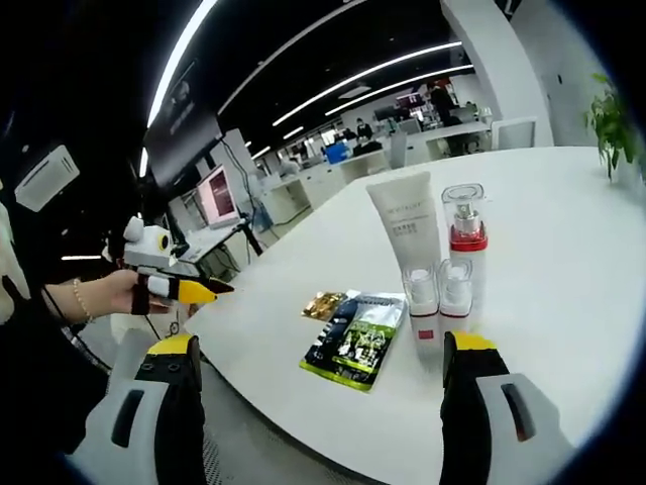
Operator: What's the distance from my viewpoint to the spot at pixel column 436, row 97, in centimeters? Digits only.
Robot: 300.2
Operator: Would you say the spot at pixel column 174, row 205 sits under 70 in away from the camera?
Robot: No.
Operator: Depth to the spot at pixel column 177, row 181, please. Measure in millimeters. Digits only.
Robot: 801
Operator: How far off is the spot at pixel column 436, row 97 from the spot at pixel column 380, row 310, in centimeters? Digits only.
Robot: 455.7
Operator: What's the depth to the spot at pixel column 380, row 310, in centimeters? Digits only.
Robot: 29.6
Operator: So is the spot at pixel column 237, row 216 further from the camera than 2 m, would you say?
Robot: No.
